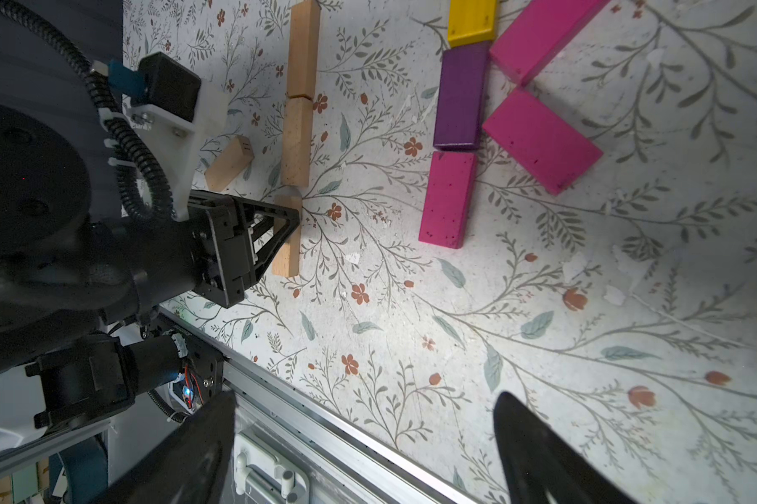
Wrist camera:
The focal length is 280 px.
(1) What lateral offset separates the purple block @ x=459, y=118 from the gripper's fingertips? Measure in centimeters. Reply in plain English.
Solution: I need to move sideways to line up with the purple block @ x=459, y=118, and the move is 6.0 centimeters right.
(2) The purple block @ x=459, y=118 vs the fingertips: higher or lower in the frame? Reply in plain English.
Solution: In the frame, the purple block @ x=459, y=118 appears higher than the fingertips.
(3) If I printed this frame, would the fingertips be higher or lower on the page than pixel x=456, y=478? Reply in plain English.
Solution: The fingertips are higher in the frame.
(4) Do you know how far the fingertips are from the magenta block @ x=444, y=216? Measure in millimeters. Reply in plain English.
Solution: The Euclidean distance from the gripper fingertips to the magenta block @ x=444, y=216 is 134 millimeters.
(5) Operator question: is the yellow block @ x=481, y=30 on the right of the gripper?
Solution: Yes.
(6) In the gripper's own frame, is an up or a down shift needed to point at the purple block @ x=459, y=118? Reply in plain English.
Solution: To aim directly at the purple block @ x=459, y=118, the end effector must shift, in its own frame, up.
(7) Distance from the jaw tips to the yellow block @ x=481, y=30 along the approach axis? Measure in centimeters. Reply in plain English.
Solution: Ignoring sideways offset, the yellow block @ x=481, y=30 is ahead of the fingertips along the gripper's pointing direction by 15.5 centimeters.
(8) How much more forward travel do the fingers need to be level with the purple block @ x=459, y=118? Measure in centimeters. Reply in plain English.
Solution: The remaining forward travel before the fingers are even with the purple block @ x=459, y=118 is 14.2 centimeters.
